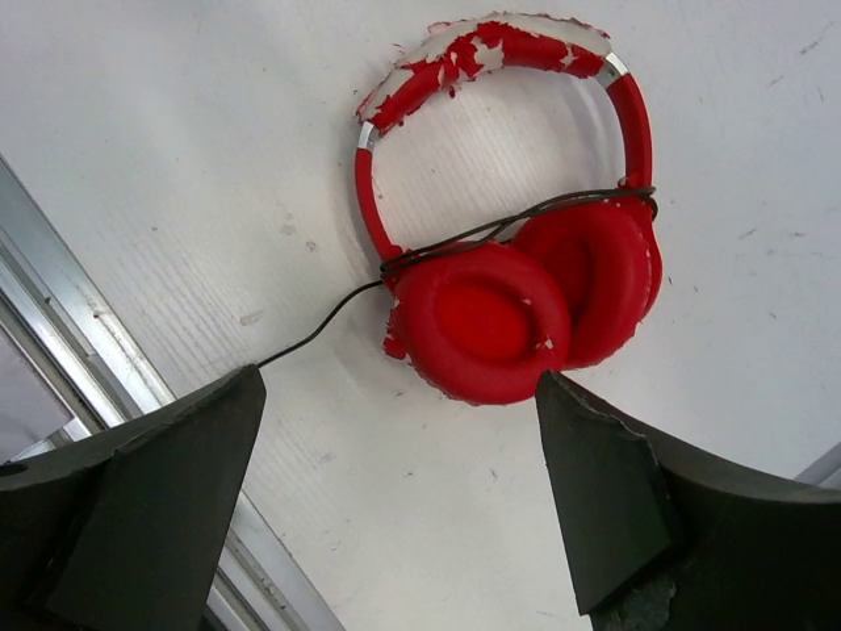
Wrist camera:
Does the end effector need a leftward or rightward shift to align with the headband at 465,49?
right
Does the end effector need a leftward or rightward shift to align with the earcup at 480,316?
right
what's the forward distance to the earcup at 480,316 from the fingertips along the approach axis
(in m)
0.086m
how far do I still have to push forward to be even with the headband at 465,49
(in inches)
7.5in
